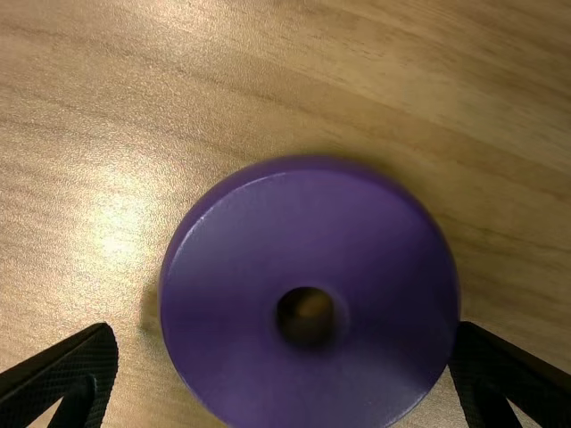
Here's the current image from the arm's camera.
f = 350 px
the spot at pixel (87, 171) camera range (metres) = 0.098
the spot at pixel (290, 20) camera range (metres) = 0.089
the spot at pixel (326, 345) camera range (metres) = 0.084
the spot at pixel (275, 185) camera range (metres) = 0.077
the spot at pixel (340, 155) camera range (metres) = 0.095
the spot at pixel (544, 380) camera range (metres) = 0.061
